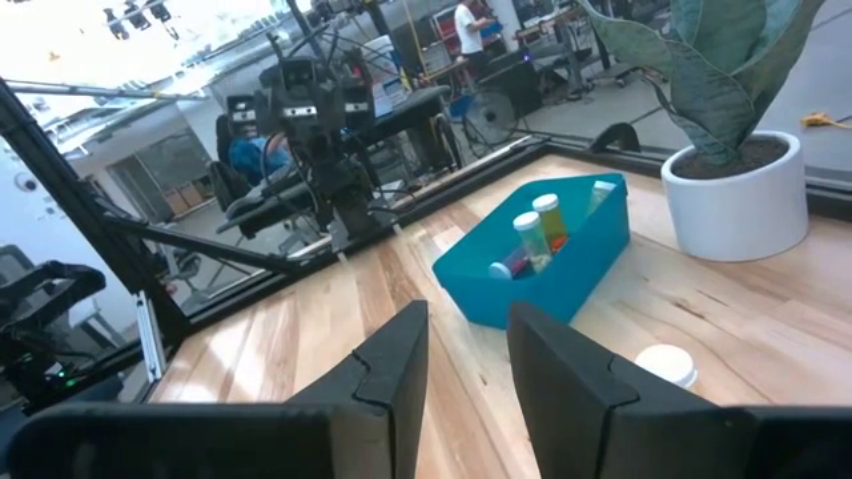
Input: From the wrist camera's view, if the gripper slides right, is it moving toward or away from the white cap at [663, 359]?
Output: toward
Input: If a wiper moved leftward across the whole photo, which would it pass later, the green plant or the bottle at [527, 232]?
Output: the bottle
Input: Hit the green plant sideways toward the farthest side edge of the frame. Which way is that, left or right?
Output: left
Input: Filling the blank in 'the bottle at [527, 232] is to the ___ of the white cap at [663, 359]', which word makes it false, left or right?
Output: right
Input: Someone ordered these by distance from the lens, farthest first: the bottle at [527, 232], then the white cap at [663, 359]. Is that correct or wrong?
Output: correct
